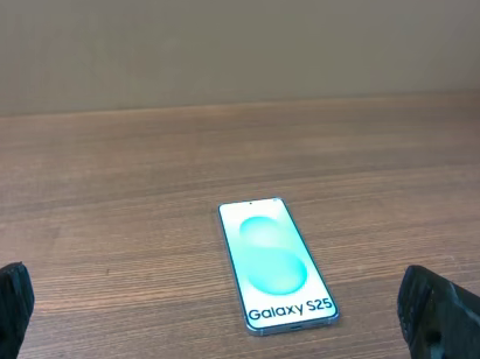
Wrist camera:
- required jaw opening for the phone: 6.9 centimetres
